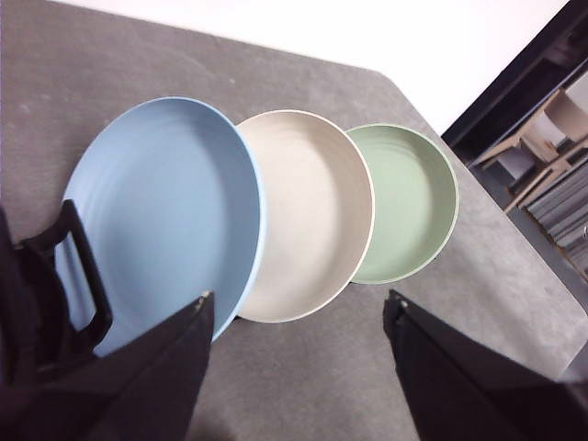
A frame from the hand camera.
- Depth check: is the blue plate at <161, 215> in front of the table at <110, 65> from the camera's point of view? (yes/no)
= Yes.
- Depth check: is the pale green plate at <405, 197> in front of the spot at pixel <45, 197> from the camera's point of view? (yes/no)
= No.
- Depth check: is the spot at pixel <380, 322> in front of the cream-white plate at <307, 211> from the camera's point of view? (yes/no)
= No.
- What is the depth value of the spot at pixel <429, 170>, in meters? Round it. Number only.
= 0.51
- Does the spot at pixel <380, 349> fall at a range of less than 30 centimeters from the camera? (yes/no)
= No.
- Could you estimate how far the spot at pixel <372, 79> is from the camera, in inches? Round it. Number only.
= 43
